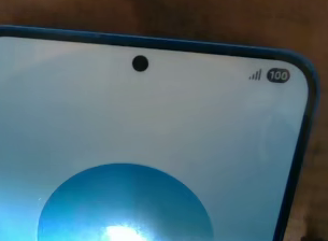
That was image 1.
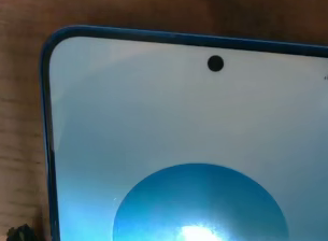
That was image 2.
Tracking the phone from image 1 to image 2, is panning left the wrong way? yes
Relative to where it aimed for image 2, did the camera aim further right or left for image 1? right
